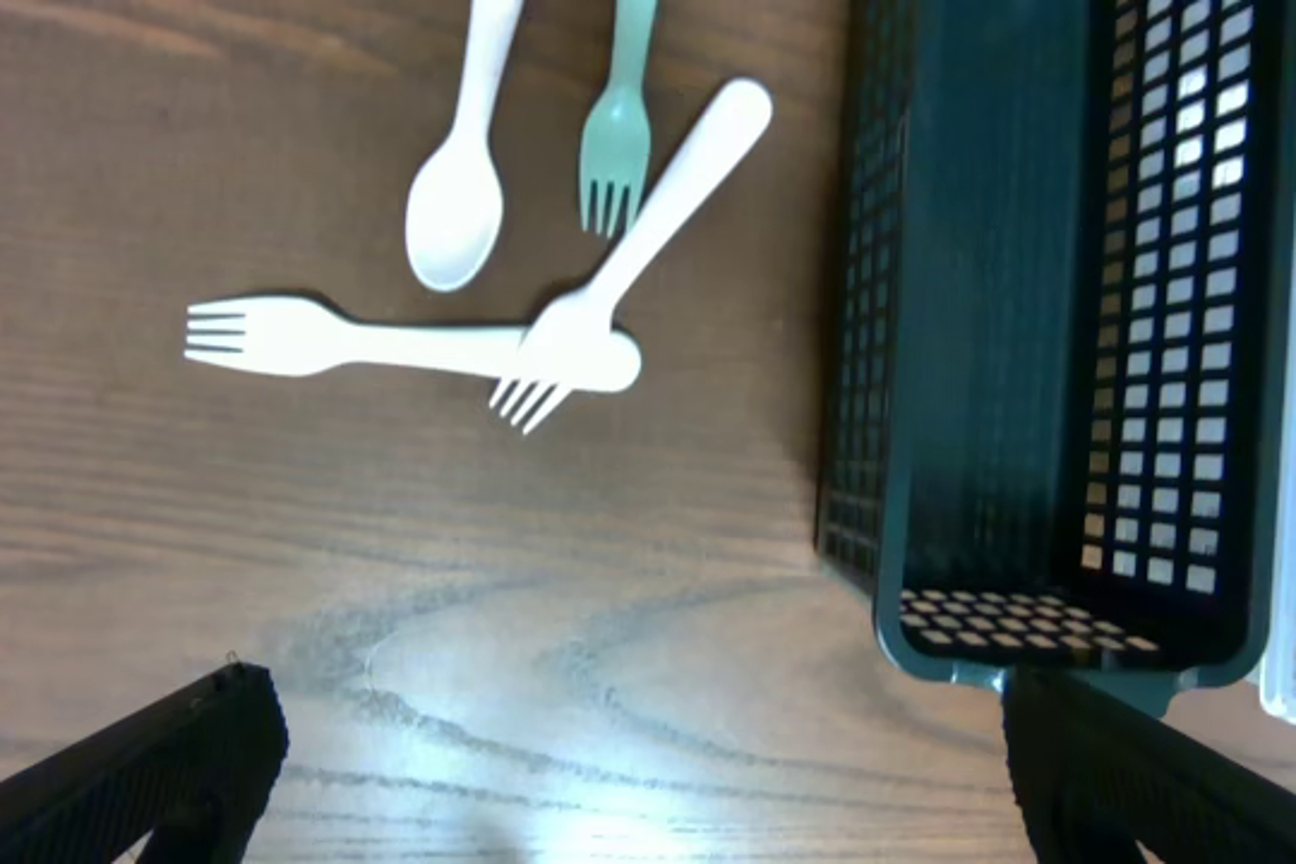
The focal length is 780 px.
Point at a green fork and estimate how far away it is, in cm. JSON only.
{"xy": [615, 140], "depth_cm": 28.8}
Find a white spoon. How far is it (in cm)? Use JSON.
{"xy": [454, 205], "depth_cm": 27.7}
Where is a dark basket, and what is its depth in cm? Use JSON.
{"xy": [1052, 433], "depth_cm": 31.8}
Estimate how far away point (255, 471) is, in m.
0.276
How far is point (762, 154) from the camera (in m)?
0.303
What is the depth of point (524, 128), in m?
0.290
